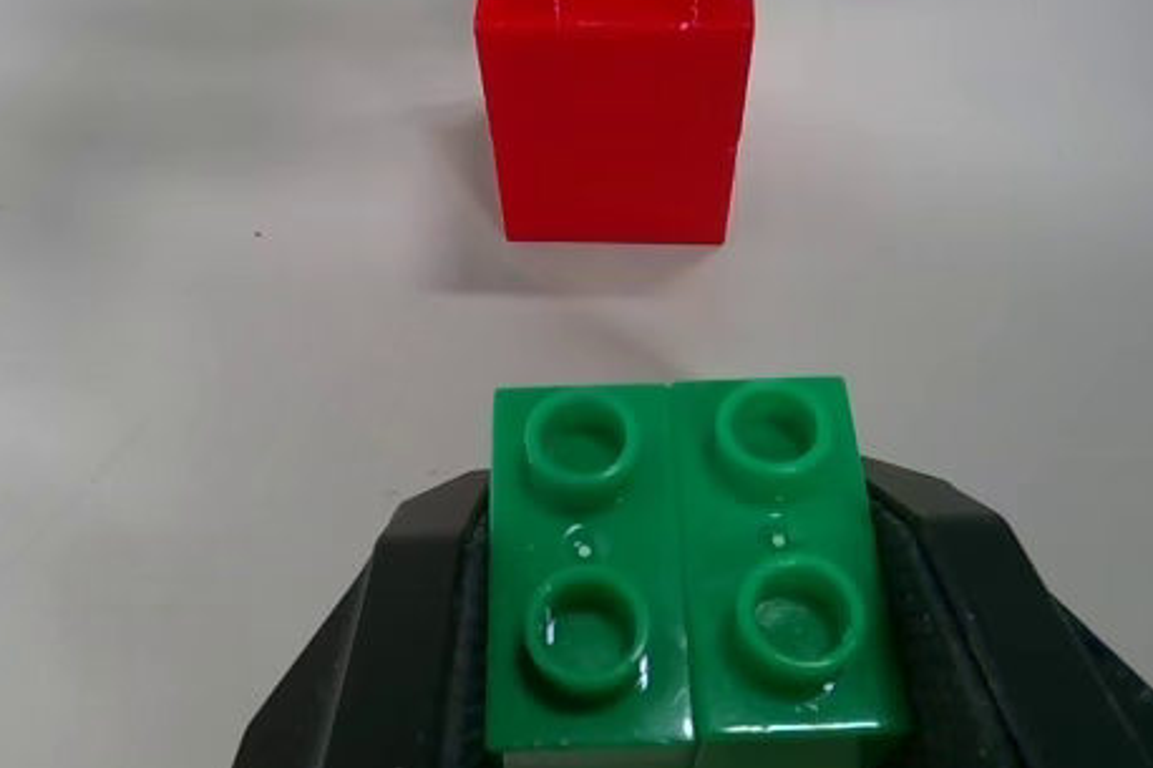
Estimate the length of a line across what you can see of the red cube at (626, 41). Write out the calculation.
Actual span ≈ 3.1 cm
Edge pixels: (477, 41), (751, 41)
Apparent span = 751 − 477 = 274 px
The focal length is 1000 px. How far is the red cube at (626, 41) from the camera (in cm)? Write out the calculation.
Distance = focal length × actual span / apparent span = 1000 × 3.1 / 274 = 11.3 cm
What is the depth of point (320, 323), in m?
0.135
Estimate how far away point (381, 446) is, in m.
0.125
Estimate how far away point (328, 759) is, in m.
0.061
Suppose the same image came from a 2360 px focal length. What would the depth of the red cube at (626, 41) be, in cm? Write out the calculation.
Distance = focal length × actual span / apparent span = 2360 × 3.1 / 274 = 26.7 cm
